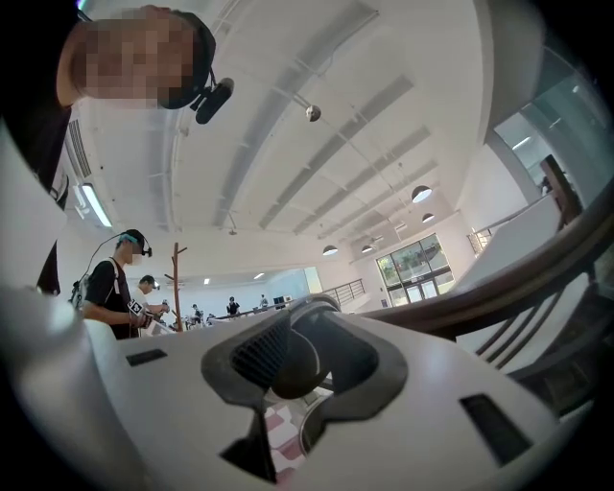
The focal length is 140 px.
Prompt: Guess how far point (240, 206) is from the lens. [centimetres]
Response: 344.9 cm.

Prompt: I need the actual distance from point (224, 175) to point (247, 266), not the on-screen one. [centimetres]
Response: 272.6 cm.

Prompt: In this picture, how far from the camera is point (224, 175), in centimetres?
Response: 262.2 cm.

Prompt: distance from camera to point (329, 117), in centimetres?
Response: 219.4 cm.

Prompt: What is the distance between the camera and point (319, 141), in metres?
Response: 2.688 m.

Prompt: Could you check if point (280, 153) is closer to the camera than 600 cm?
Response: Yep.

